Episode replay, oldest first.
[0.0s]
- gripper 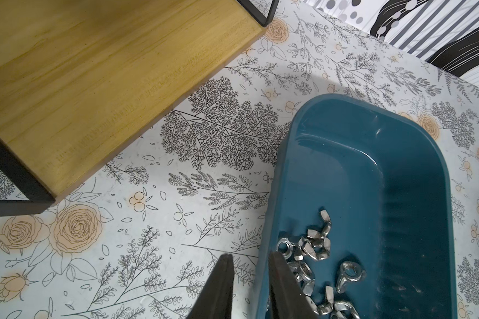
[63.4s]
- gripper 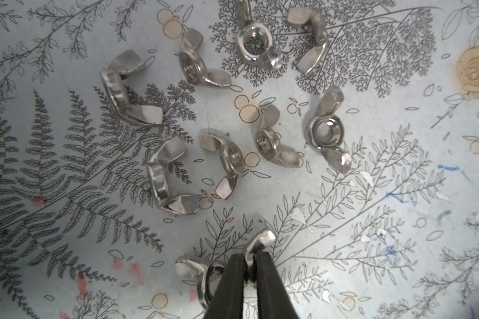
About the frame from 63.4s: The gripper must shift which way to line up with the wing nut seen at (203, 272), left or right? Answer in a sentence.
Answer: In the photo, the wing nut seen at (203, 272) is found to the left of the gripper.
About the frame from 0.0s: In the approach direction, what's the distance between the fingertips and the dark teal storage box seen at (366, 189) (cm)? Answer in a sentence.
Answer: Ignoring sideways offset, the dark teal storage box seen at (366, 189) is ahead of the fingertips along the approach axis by 12.0 cm.
